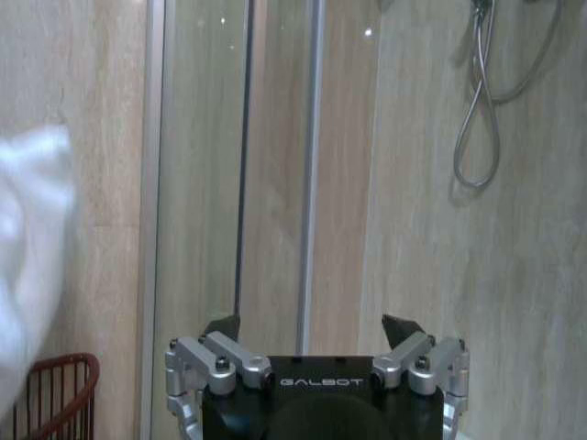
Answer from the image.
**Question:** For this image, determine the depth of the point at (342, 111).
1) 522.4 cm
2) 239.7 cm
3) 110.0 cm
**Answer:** 3

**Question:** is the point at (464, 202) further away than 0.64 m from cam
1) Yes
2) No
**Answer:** 1

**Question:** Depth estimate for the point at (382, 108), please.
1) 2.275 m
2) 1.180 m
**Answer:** 2

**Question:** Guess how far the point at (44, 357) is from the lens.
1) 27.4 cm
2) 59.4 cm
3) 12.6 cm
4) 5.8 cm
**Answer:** 2

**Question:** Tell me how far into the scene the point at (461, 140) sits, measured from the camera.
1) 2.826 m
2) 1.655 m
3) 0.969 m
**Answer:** 3

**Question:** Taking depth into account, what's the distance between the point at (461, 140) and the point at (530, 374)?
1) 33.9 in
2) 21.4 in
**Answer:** 2

